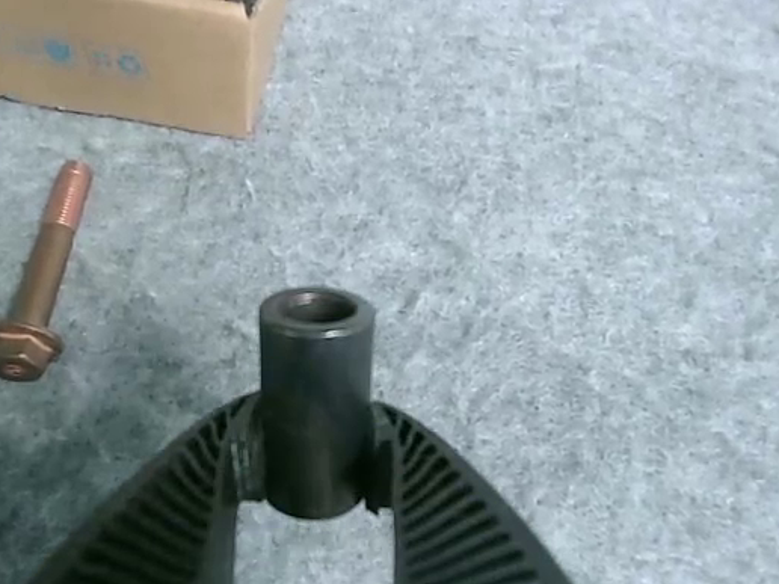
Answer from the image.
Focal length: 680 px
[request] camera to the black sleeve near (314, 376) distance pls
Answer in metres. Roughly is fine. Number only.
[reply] 0.11
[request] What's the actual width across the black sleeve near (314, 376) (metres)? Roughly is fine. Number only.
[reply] 0.02
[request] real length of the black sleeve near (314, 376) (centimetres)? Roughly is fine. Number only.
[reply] 4
